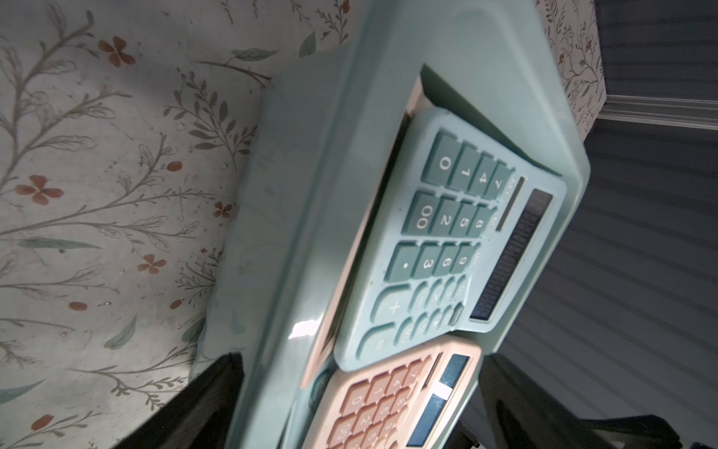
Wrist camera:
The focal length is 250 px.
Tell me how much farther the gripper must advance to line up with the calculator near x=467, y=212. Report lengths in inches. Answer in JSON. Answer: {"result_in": 2.0}
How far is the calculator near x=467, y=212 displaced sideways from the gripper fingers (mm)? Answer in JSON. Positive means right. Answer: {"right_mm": 54}
